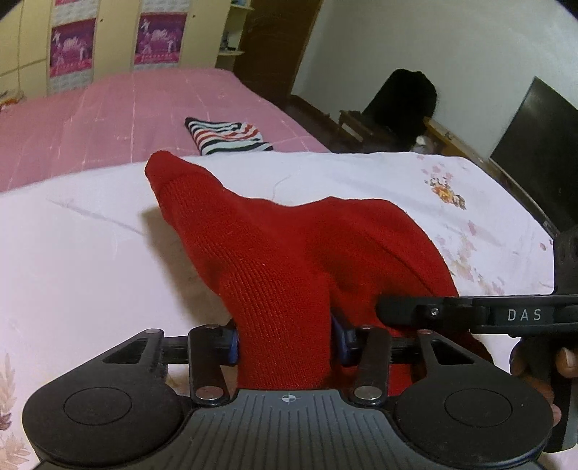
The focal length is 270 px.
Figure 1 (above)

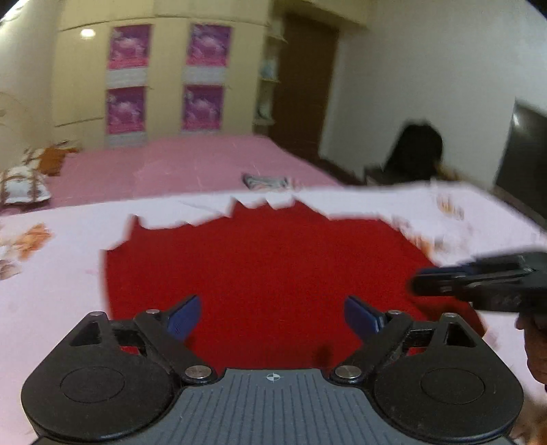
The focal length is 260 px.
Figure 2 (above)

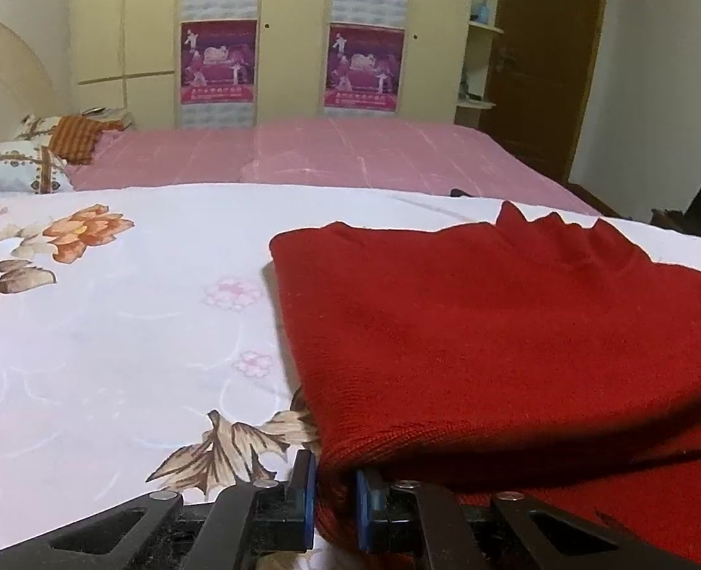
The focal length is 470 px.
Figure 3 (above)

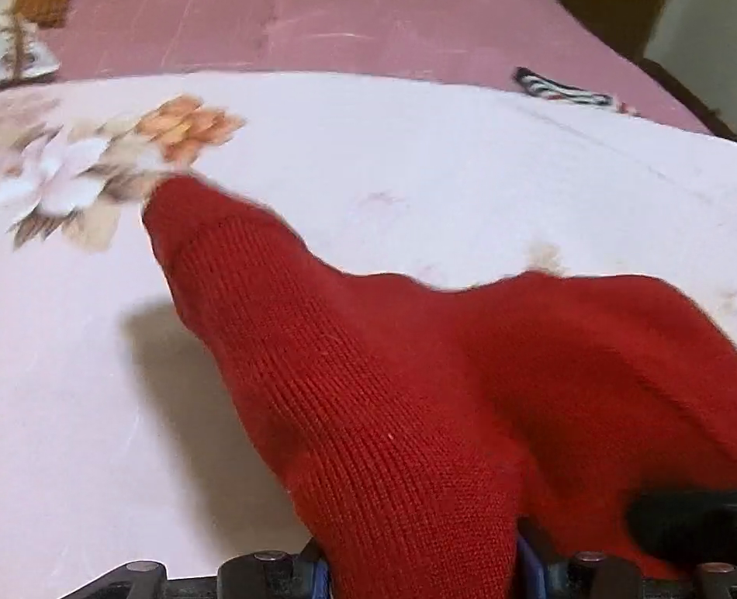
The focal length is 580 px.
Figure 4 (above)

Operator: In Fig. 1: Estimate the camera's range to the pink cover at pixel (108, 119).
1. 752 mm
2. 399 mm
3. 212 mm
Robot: 1
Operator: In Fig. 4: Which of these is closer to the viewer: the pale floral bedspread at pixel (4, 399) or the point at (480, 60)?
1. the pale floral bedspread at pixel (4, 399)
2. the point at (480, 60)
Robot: 1
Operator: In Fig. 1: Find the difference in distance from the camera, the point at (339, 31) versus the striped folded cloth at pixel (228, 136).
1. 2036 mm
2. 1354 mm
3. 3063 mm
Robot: 2
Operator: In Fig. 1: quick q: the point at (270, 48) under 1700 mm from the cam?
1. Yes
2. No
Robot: 2
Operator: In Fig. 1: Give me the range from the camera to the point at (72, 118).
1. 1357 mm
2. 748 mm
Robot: 2
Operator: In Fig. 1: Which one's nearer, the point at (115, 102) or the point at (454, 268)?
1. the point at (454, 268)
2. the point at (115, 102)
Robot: 1
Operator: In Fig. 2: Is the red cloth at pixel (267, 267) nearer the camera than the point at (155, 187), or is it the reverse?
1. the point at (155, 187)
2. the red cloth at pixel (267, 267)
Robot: 2
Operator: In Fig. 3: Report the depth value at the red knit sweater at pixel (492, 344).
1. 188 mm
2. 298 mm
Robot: 1
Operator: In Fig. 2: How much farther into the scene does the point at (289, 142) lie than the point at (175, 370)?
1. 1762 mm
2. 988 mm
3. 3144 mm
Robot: 3
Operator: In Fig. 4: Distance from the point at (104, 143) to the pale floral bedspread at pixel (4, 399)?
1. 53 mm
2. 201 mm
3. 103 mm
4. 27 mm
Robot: 2
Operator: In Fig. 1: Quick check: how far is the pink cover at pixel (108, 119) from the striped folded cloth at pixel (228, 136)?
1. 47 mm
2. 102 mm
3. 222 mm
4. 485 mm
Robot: 4
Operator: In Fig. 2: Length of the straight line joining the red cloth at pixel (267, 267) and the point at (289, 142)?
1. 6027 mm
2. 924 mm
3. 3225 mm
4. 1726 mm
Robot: 3
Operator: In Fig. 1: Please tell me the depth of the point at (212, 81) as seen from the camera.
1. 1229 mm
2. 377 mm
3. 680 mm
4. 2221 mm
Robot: 1
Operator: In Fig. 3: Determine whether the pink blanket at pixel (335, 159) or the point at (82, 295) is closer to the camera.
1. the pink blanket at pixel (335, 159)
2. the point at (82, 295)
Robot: 2
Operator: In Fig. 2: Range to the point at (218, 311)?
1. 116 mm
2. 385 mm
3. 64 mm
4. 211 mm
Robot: 4
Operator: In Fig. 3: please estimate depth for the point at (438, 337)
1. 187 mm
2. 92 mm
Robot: 1
